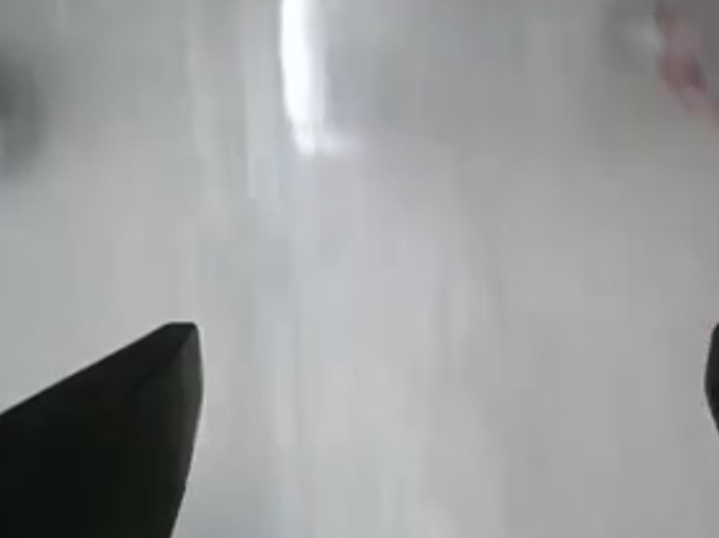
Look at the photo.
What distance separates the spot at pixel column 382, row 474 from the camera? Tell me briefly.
Its depth is about 0.407 m.
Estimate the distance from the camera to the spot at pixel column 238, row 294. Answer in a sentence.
The camera is 0.393 m from the spot at pixel column 238, row 294.
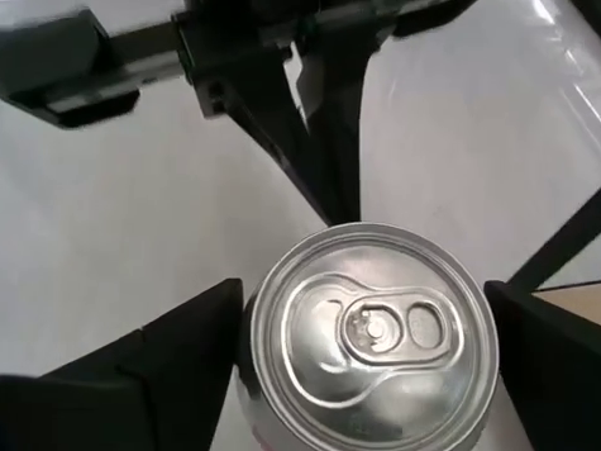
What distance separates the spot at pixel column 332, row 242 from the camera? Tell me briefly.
Its depth is about 0.099 m.
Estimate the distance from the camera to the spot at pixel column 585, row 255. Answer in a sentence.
The camera is 0.247 m from the spot at pixel column 585, row 255.
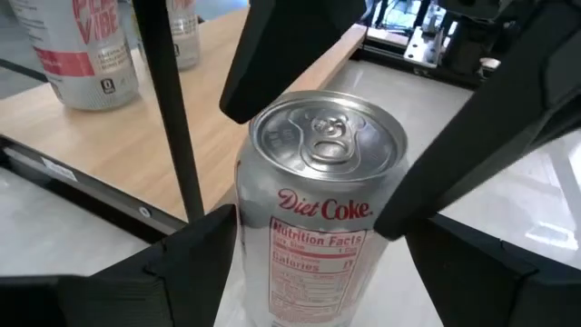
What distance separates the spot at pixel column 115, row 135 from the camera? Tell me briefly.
Its depth is about 0.208 m.
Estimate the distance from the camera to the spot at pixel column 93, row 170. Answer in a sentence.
The camera is 0.182 m from the spot at pixel column 93, row 170.
